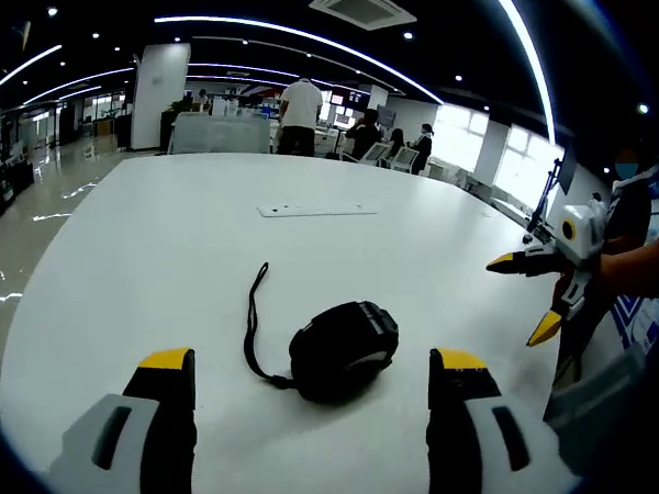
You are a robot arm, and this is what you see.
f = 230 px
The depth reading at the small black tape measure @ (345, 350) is 143 mm.
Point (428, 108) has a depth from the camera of 5578 mm.
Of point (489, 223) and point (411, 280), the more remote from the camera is point (489, 223).
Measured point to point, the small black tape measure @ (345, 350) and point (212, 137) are 998 mm apart.
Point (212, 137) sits 818 mm from the camera.
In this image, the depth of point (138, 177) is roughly 475 mm.
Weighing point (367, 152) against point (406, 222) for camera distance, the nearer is point (406, 222).
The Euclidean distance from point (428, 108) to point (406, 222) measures 7018 mm.
